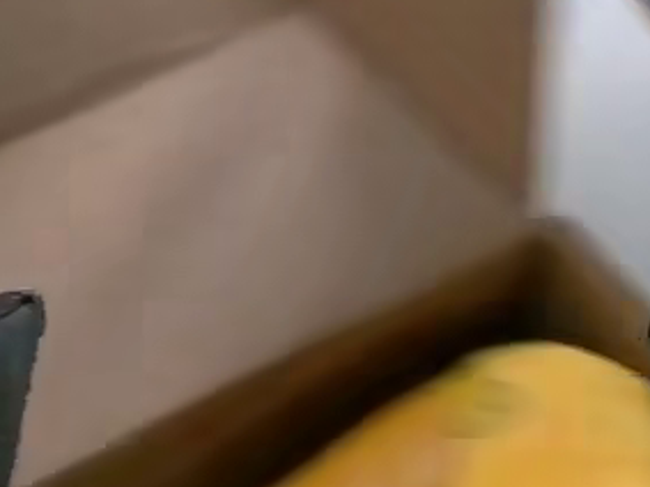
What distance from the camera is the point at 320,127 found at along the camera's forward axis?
29.1 cm

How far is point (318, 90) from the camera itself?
0.991 ft

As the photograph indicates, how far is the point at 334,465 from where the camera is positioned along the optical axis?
0.591 ft

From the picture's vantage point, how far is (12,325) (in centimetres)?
9.1
